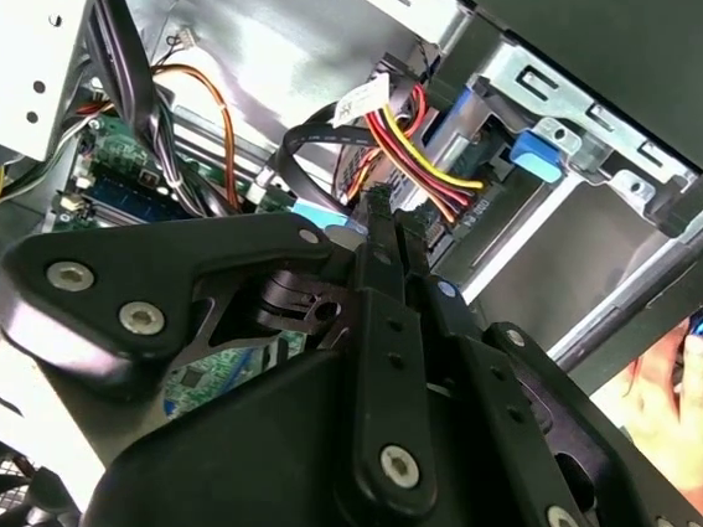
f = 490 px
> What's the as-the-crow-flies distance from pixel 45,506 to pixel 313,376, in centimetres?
Measured point to point, pixel 45,506 and pixel 313,376 are 33.6 centimetres apart.
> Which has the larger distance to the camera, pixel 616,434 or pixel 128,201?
Out of pixel 616,434 and pixel 128,201, the one further from the camera is pixel 128,201.
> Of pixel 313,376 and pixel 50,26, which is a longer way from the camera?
Between pixel 313,376 and pixel 50,26, the one lying at greater depth is pixel 50,26.
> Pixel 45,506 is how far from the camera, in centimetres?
Along the camera's viewing axis, pixel 45,506 is 31.8 centimetres out.
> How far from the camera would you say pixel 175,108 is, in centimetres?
Pixel 175,108 appears at a camera distance of 29.9 centimetres.
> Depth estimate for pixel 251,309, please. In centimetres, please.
Looking through the camera, pixel 251,309 is about 10.7 centimetres away.
